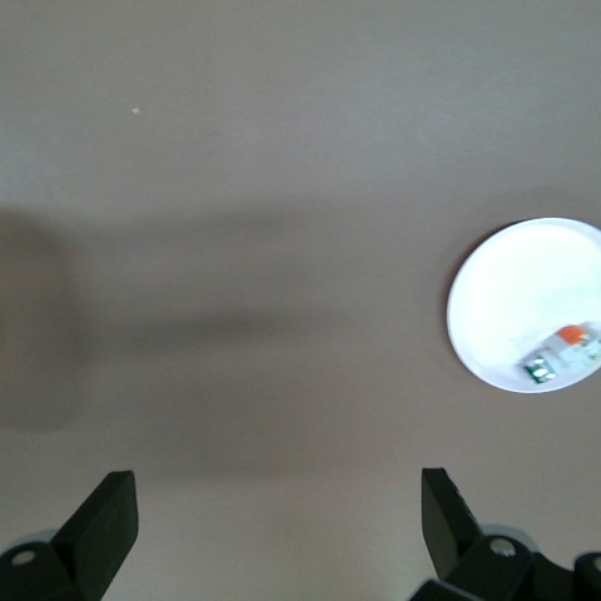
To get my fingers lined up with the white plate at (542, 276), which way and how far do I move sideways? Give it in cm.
right 24.8 cm
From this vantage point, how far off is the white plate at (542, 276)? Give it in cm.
48.8 cm
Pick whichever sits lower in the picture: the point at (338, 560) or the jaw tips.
the point at (338, 560)
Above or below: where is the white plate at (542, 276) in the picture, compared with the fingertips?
above
